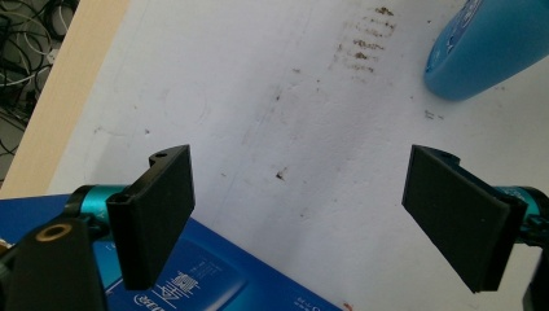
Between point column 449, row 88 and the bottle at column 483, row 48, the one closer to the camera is the bottle at column 483, row 48.
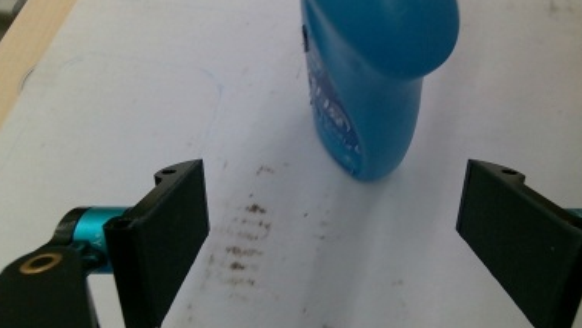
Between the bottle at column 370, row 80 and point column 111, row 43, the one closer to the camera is the bottle at column 370, row 80.
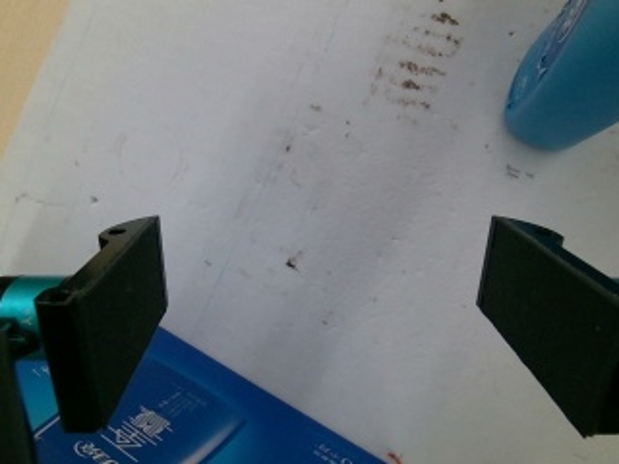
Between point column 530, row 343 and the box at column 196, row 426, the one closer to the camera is point column 530, row 343.
